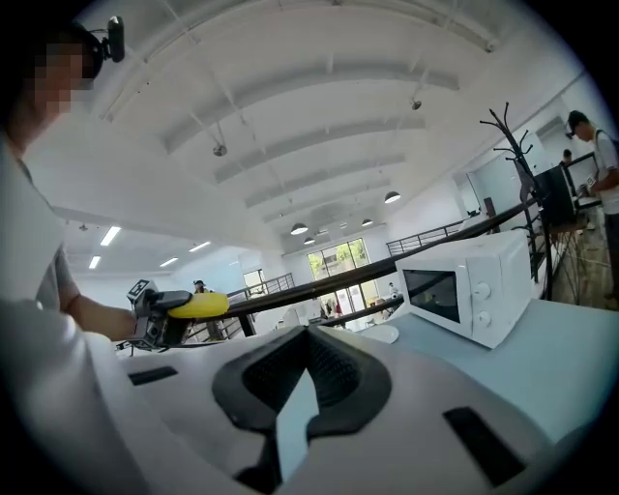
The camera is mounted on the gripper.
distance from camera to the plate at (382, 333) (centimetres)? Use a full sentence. The distance between the lens and the plate at (382, 333) is 48.6 centimetres.
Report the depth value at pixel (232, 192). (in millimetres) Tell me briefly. Measured from the camera, pixel (232, 192) is 3639 millimetres away.
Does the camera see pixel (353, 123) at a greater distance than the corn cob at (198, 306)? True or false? true
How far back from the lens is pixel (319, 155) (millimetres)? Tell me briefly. The distance between the lens and pixel (319, 155) is 3302 millimetres.
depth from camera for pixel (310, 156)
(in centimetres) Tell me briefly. The camera is separated from pixel (310, 156) by 327.2 centimetres.
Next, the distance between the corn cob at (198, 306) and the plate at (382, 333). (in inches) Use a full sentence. The segment joining the corn cob at (198, 306) and the plate at (382, 333) has a length of 23.3 inches.
